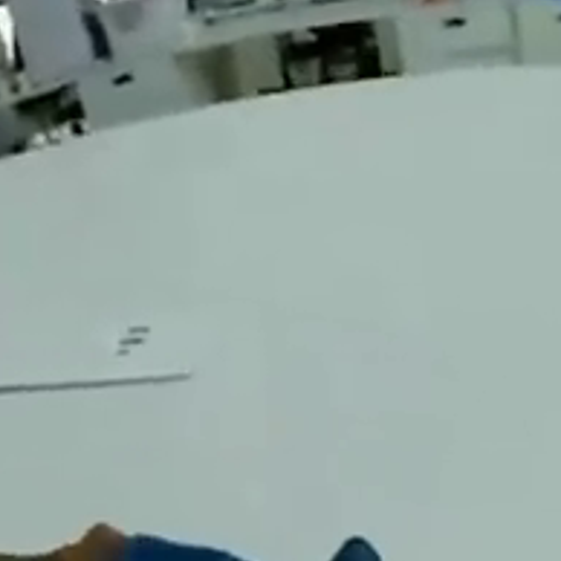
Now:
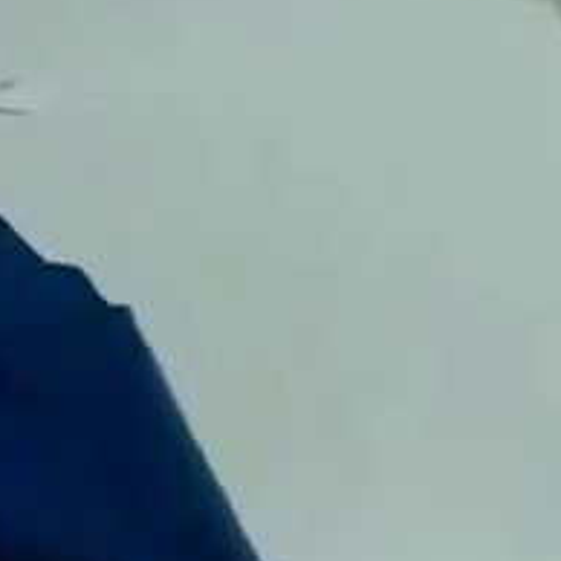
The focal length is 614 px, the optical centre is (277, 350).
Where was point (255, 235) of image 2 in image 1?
out of view
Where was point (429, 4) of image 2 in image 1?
[543, 105]
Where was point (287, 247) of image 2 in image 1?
out of view
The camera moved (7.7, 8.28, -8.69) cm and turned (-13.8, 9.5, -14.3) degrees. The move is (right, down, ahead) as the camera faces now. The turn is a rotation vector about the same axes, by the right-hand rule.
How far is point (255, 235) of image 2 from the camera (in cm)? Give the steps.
In image 1: out of view, so can't triangulate
Depth by eye ≈ 28.0 cm
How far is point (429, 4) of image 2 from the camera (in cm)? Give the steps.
In image 1: (543, 105)
Lens distortion: too large to triangulate
Depth by eye ≈ 60.3 cm
